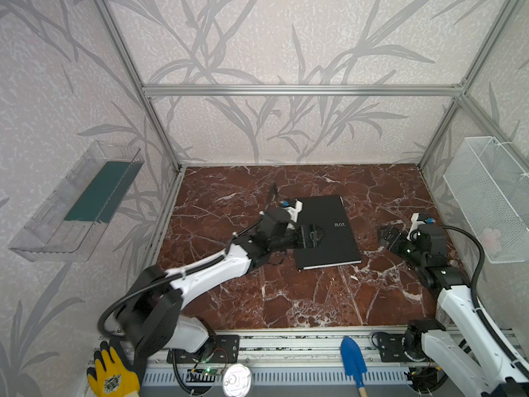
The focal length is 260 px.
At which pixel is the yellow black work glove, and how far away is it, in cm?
(112, 374), 69.2 cm
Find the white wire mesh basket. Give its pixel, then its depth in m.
(517, 229), 0.620 m
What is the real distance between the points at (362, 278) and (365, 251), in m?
0.105
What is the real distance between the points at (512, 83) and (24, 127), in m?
1.287
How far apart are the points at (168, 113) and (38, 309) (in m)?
0.747
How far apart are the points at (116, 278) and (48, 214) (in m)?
0.341
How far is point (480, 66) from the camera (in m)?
0.884
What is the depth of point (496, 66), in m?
0.840
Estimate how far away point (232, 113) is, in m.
1.058
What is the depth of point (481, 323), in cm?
48.2
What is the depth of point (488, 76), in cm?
87.7
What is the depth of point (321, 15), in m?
0.798
